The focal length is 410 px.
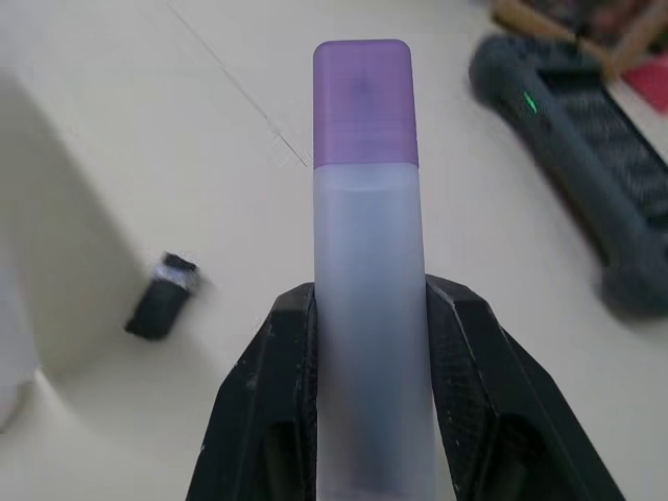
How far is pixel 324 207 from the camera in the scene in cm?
9.1

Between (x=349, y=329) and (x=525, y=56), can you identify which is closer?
(x=349, y=329)

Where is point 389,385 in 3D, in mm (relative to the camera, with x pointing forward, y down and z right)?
(82, 27, 12)

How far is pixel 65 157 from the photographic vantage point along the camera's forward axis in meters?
0.222

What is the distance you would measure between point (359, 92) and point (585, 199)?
0.220m

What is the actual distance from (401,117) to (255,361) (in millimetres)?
63

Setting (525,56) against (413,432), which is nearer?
(413,432)

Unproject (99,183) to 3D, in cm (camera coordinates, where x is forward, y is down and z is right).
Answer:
(21.9, -3.7, -12.3)

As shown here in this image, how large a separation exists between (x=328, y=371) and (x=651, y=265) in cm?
23.0

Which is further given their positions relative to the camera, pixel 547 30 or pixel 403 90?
pixel 547 30

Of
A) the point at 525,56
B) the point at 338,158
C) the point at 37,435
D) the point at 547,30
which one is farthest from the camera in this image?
the point at 547,30

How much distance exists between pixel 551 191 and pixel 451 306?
25.7cm

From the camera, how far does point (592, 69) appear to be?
0.303m

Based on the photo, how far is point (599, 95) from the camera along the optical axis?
0.298 meters

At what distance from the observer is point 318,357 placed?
85 millimetres

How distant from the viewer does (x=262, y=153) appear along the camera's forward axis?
9.85 inches

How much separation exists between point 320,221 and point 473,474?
0.055 m

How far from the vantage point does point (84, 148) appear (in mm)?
227

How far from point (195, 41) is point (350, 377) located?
28.3 centimetres

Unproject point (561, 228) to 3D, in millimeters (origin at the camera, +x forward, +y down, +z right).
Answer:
(274, -16, 155)

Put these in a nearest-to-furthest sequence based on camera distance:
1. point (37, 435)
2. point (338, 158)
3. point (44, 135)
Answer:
point (338, 158) → point (37, 435) → point (44, 135)

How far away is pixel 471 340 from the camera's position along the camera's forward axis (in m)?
0.066

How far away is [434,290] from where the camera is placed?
0.084m
